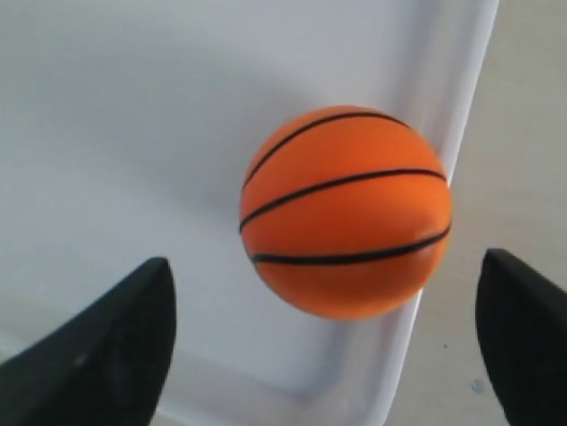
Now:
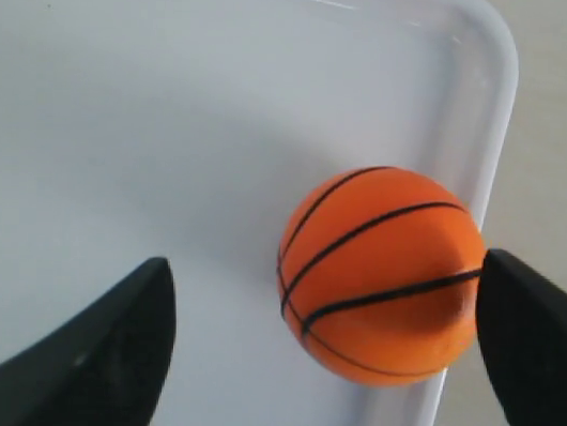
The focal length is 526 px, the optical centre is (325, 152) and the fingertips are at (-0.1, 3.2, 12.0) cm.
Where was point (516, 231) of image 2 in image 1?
[497, 148]
